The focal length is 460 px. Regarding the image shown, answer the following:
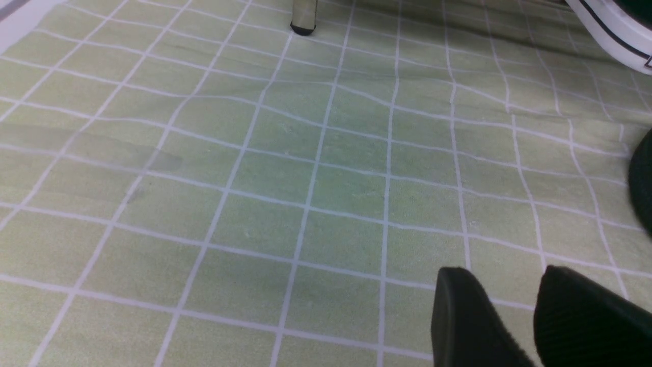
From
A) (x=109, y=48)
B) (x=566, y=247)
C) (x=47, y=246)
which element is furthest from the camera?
(x=109, y=48)

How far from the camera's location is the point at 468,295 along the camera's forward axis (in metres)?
0.097

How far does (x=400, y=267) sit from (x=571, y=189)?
0.164 meters

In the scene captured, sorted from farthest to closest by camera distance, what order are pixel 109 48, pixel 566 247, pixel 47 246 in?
1. pixel 109 48
2. pixel 566 247
3. pixel 47 246

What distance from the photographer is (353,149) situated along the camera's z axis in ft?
1.111

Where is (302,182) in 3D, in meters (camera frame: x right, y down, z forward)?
(-0.017, -0.005, 0.307)

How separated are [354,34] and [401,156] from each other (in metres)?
0.185

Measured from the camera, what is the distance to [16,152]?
0.943 ft

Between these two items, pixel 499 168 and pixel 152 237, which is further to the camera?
pixel 499 168

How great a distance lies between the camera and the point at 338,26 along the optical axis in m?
0.473

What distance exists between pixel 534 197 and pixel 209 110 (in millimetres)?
246

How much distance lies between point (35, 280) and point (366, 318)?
16.9cm

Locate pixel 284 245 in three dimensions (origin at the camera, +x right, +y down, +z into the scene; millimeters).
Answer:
(-25, 33, 269)

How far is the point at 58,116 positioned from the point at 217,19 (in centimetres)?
18.8

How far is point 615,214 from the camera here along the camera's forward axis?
0.334m

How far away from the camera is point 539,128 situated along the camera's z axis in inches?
15.54

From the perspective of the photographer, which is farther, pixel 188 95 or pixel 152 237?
pixel 188 95

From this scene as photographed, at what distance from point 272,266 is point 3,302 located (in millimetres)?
130

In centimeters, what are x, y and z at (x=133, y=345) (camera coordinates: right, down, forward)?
(-9.1, 7.3, 21.6)

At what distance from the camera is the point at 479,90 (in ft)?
1.401

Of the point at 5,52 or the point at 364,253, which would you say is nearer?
the point at 364,253

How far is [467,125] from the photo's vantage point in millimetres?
382

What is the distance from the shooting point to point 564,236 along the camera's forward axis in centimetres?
31.0
